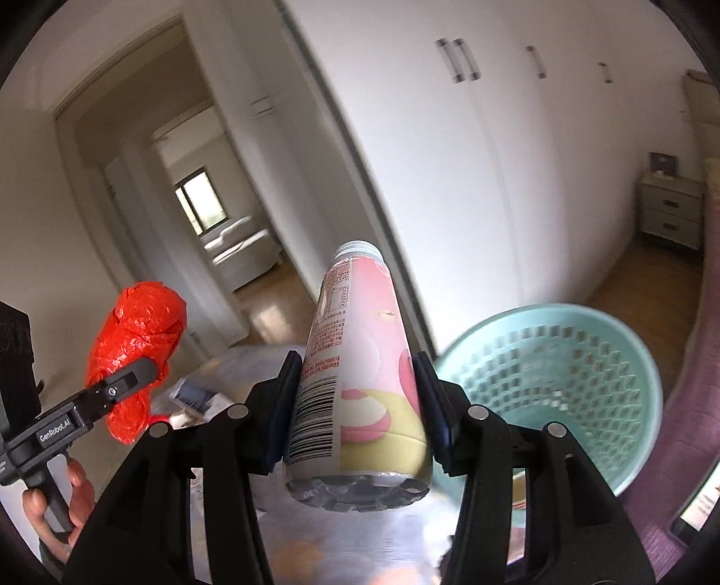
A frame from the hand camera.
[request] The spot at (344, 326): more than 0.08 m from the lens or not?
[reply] yes
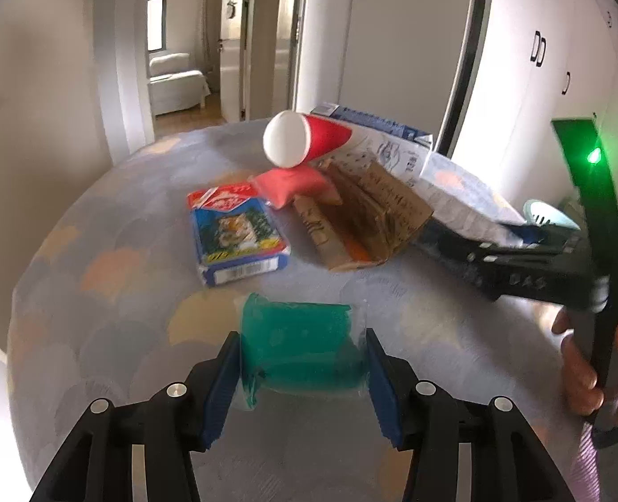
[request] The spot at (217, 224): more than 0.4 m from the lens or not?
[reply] no
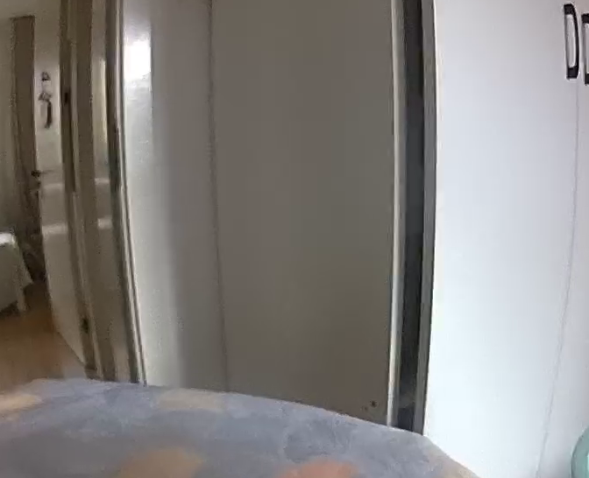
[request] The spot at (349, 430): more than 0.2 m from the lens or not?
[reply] yes
